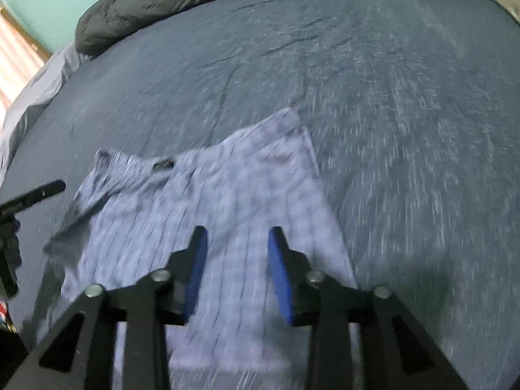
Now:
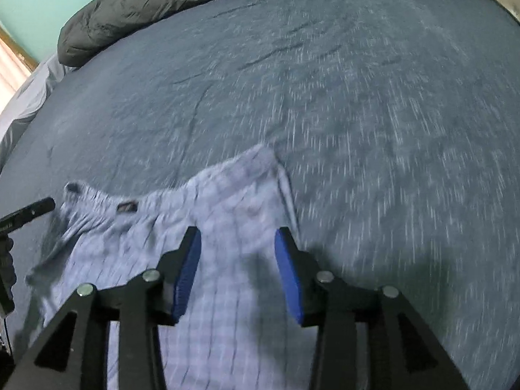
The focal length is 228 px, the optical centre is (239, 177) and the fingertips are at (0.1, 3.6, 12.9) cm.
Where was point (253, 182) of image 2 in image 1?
[283, 136]
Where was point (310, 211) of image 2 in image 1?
[329, 163]
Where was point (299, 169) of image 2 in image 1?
[319, 131]
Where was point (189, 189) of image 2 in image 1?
[225, 145]
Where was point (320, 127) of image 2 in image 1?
[335, 100]
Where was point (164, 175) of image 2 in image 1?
[199, 138]
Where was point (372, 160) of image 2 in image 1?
[378, 125]
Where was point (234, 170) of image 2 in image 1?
[267, 126]
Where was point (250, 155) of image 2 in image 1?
[281, 115]
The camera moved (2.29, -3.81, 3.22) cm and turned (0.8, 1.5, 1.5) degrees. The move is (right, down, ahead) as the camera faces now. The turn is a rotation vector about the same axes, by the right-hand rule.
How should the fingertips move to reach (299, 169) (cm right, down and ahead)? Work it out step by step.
Match in image 1: (319, 131)
Lens distortion: too large to triangulate
Estimated depth ≈ 17.8 cm
Right of the camera = (x - centre x) × depth / focal length = (299 - 239) × 17.8 / 228 = 4.7 cm
Down from the camera = (y - centre y) × depth / focal length = (169 - 177) × 17.8 / 228 = -0.6 cm
From the fingertips = (right, down, depth) - fingertips = (4.7, -0.6, 17.8) - (0.1, 3.6, 12.9) = (4.6, -4.2, 4.9) cm
Would closing now pinch that exact spot? no
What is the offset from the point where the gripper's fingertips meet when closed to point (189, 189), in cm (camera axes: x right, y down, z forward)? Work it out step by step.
Match in image 1: (225, 145)
Lens distortion: small
Without the rotation = (225, 145) rotated by (-0.8, -1.5, -1.5) degrees = (218, 149)
Parallax in y = 149 - 189 = -40 px
Pixels from centre = 149 - 177 = -28 px
Depth = (focal length × move down - pixels from centre × move ahead) / parallax = (228 × (-3.81) - (-28) × 3.22) / (-40) = (-868.68 - (-90.16)) / (-40) = -778.52 / (-40) = 19.5 cm
Right of the camera = (x - centre x) × depth / focal length = (189 - 239) × 19.5 / 228 = -4.3 cm
Down from the camera = (y - centre y) × depth / focal length = (189 - 177) × 19.5 / 228 = 1.0 cm
From the fingertips = (right, down, depth) - fingertips = (-4.3, 1.0, 19.5) - (0.1, 3.6, 12.9) = (-4.4, -2.6, 6.6) cm
Would closing now pinch that exact spot? no
